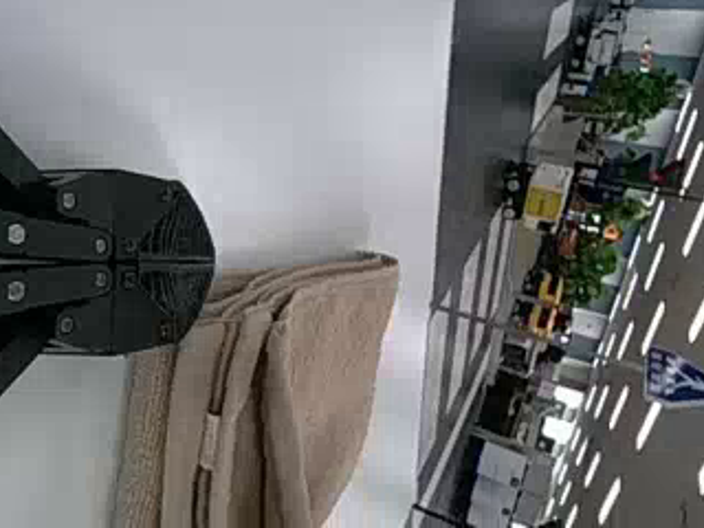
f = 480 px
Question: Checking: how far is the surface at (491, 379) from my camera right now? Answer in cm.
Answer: 886.7

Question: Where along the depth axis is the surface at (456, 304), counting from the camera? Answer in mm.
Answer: 4761

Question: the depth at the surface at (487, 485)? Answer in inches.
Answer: 321.9

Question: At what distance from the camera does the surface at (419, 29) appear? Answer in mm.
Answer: 383

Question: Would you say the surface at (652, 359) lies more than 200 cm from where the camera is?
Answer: Yep

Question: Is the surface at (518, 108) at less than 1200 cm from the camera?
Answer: Yep

